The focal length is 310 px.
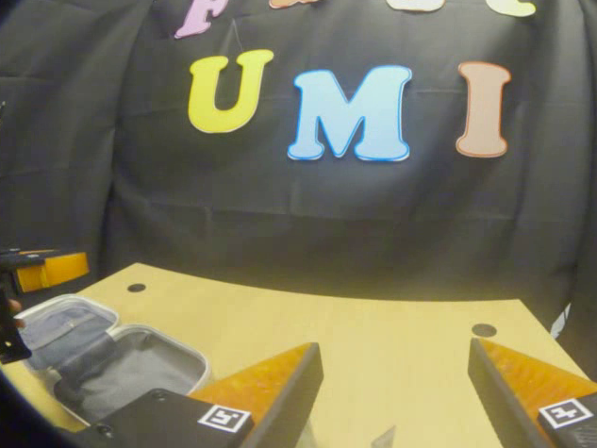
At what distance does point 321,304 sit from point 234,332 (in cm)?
21.8

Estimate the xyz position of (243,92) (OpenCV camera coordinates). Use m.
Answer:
(-0.196, -0.441, 0.843)

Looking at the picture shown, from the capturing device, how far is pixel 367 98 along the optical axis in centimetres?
70.9

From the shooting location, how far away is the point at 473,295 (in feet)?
2.322

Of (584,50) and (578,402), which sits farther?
(584,50)

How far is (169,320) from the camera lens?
0.603m

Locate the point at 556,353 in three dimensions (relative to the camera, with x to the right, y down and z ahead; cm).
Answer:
(44.4, 29.5, 35.5)

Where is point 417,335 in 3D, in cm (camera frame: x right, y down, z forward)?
(21.7, 25.4, 52.2)

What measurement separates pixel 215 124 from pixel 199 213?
318 mm

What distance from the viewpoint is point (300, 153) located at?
2.626ft

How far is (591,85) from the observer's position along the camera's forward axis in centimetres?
43.5

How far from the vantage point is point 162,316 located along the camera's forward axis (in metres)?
0.615

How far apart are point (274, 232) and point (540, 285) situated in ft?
2.576

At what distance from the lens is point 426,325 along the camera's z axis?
0.548 m

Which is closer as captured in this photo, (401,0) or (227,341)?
(227,341)

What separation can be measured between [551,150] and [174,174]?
1143 millimetres

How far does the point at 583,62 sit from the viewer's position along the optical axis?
0.429 metres

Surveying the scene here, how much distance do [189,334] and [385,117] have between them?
28.92 inches

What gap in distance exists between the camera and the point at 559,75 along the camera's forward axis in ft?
1.579

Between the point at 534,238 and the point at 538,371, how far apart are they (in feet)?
2.424

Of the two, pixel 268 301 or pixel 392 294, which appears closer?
pixel 268 301
